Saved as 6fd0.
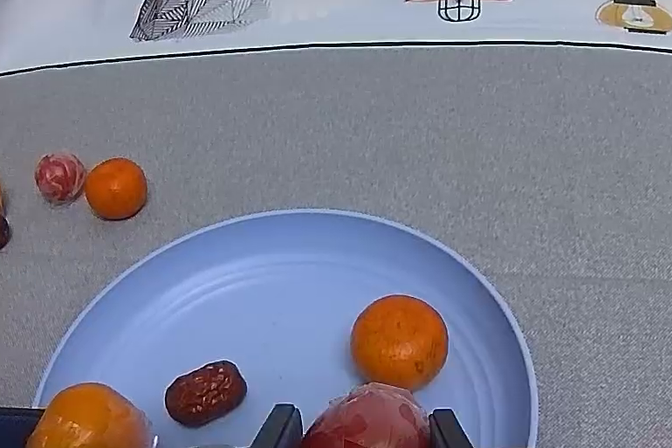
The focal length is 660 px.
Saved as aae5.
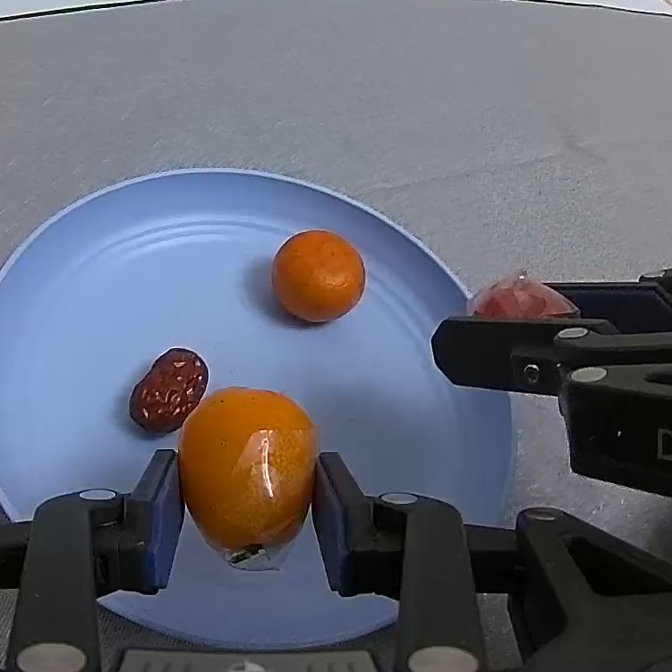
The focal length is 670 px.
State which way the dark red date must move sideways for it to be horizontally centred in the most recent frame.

right

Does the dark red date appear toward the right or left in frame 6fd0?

left

